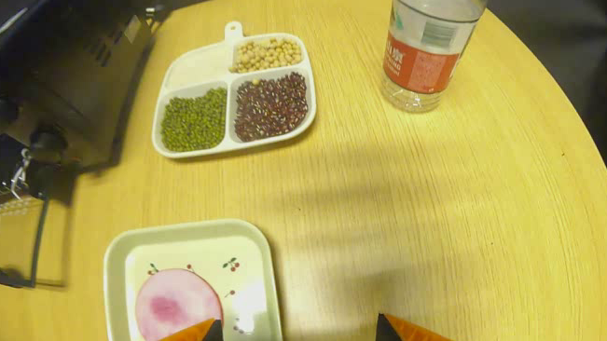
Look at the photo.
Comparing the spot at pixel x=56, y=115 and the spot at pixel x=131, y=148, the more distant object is the spot at pixel x=131, y=148.
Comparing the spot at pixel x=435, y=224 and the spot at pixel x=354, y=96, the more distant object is the spot at pixel x=354, y=96.
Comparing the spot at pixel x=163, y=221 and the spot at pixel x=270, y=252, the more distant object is the spot at pixel x=163, y=221.
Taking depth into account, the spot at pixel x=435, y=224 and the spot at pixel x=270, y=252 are 12.2cm apart.
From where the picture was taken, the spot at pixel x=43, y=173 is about 21.5cm away.
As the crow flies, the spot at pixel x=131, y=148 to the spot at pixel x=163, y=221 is 10.4cm.
